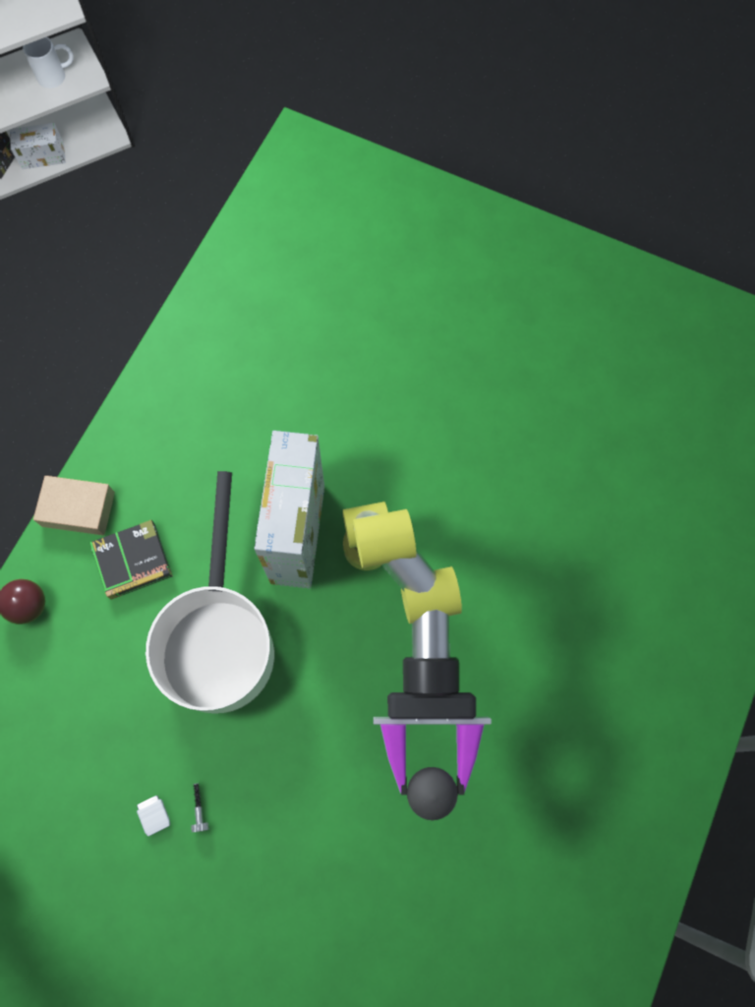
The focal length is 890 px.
[INFO] proximity winner the bolt seen at (199,812) vs pixel (3,552): the bolt seen at (199,812)
[INFO] farther from lens, pixel (421,17) or the box seen at (74,505): pixel (421,17)
[INFO] nearer the camera, pixel (127,600) or pixel (604,101): pixel (127,600)
